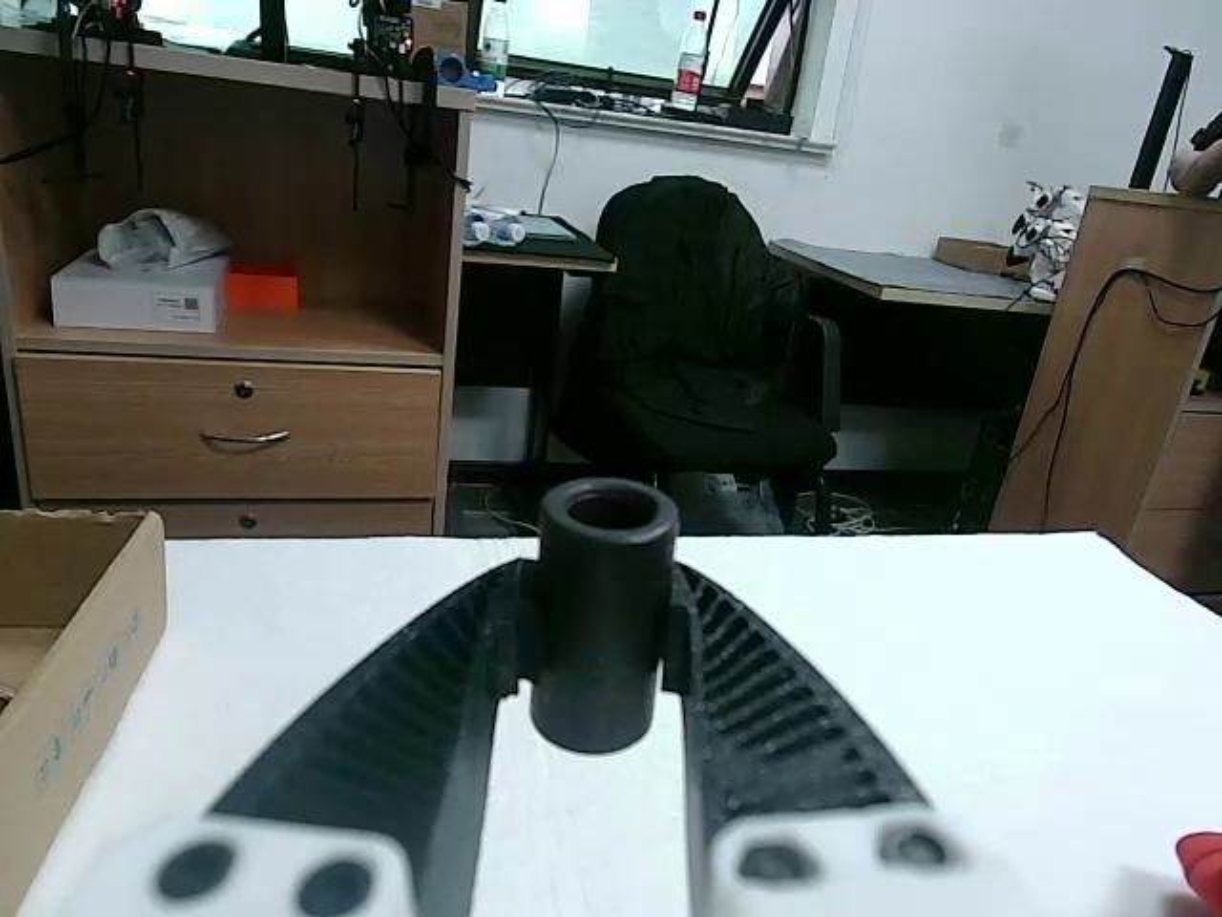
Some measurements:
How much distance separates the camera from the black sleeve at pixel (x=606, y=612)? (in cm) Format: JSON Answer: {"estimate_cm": 12.3}
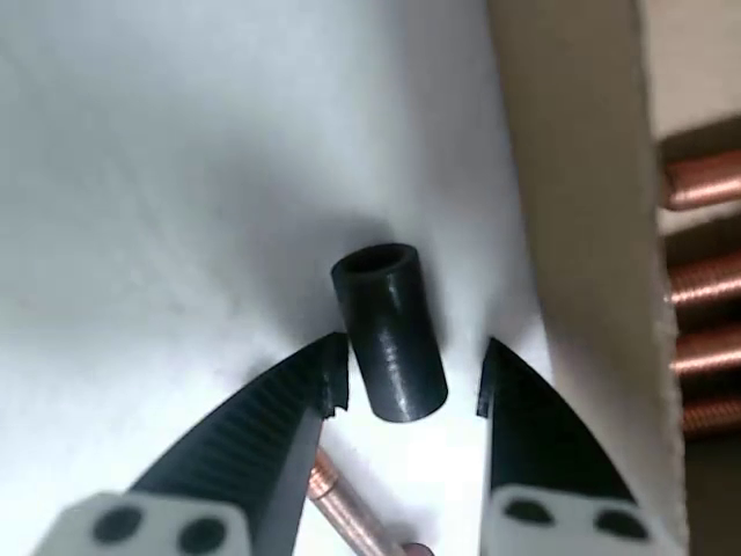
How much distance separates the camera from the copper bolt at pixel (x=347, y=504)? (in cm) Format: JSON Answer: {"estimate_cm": 14.1}
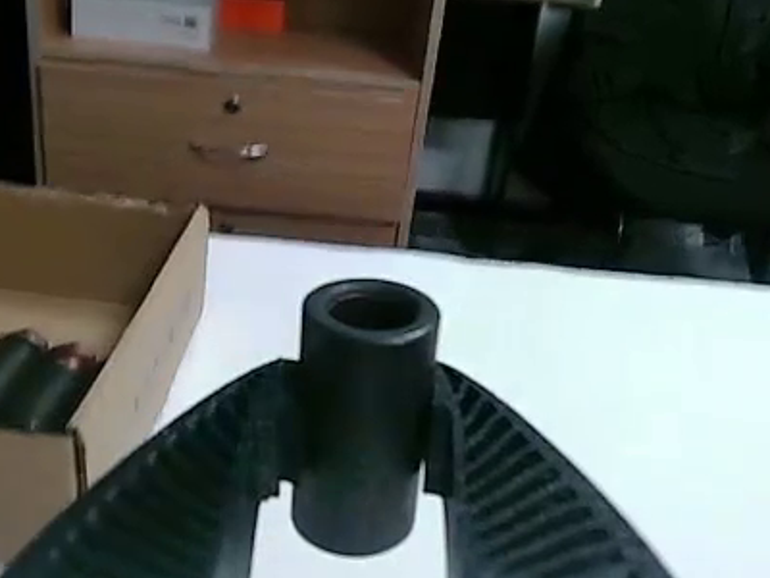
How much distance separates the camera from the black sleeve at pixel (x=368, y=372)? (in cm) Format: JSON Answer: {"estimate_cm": 12.2}
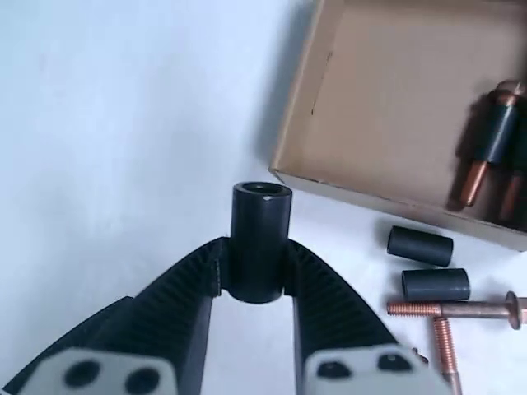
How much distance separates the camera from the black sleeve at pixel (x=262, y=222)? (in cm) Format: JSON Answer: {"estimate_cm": 11.9}
